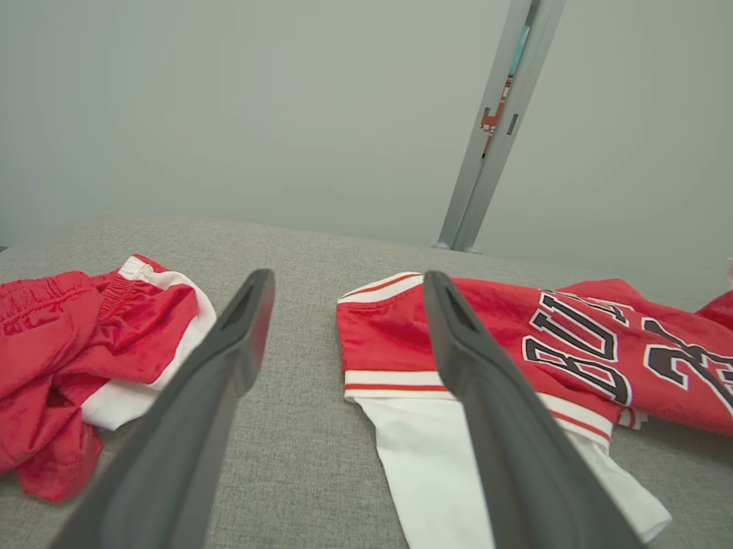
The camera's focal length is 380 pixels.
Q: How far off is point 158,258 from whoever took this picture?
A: Its depth is about 31.9 centimetres.
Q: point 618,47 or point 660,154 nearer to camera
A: That would be point 618,47.
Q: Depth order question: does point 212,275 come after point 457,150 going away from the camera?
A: No.
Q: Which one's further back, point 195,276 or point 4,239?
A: Looks like point 4,239.
